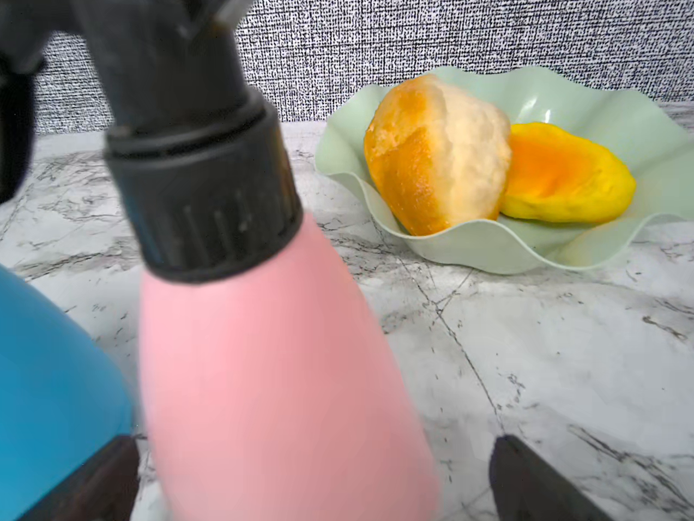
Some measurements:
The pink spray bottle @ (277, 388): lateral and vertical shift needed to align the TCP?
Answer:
0.9 centimetres to the left, 3.2 centimetres up
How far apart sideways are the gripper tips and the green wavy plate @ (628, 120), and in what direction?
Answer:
21.0 centimetres to the right
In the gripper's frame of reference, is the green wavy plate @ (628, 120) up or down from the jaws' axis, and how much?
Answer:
5.2 centimetres up
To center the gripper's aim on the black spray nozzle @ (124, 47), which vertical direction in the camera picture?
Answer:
Up
